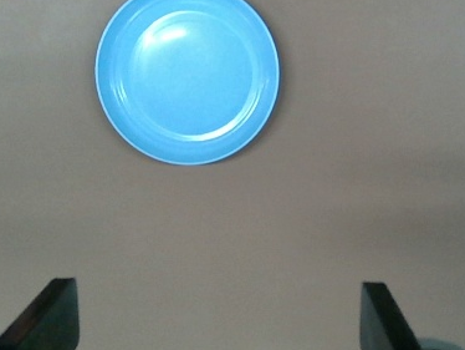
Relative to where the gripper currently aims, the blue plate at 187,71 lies 6.1 centimetres to the left and 6.7 centimetres up.
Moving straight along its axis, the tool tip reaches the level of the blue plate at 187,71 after 38.0 centimetres.
